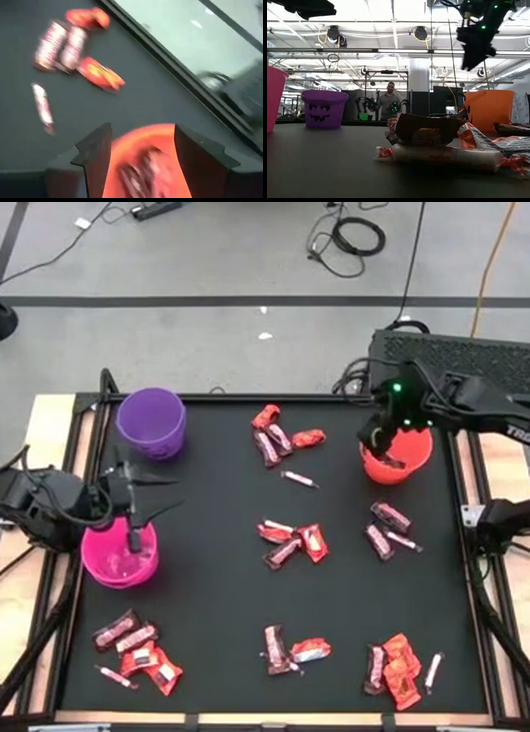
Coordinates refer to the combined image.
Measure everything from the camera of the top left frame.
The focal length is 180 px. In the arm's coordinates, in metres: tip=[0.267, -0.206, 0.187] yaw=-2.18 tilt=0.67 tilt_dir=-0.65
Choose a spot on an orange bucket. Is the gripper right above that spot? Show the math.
Orange bucket: pixel (142, 146)
Spot straight below the gripper: (135, 141)
Error right in the picture ≈ 0.017 m
Error up in the picture ≈ 0.000 m
Picture right, in the arm's axes = (cos(yaw), sin(yaw)) = (cos(-2.18), sin(-2.18)) = (-0.572, -0.820)
Picture up, in the arm's axes = (-sin(yaw), cos(yaw)) = (0.820, -0.572)
Move = error right · picture right + error up · picture up = 0.017 · (-0.572, -0.820) + 0.000 · (0.820, -0.572) = (-0.010, -0.014) m
New position = tip + move = (0.267, -0.206) + (-0.010, -0.014) = (0.257, -0.220) m
Distance to move = √((-0.010)² + (-0.014)²) = 0.017 m
Lined up (within 0.02 m)? 0.017 < 0.02, so yes
